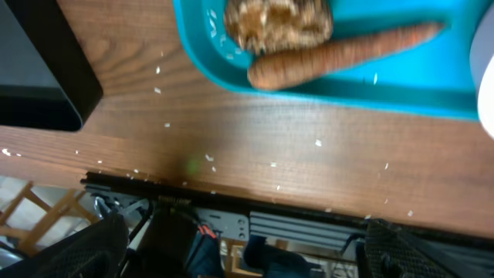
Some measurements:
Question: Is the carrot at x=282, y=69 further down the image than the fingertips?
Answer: no

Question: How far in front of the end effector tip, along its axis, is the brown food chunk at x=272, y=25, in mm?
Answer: 101 mm

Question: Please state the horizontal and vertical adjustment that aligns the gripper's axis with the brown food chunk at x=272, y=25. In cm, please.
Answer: right by 1.6 cm, then up by 6.7 cm

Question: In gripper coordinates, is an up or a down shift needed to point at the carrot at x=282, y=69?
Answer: up

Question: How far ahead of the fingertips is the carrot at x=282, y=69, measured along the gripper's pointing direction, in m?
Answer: 0.102 m

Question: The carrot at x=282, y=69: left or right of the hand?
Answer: right

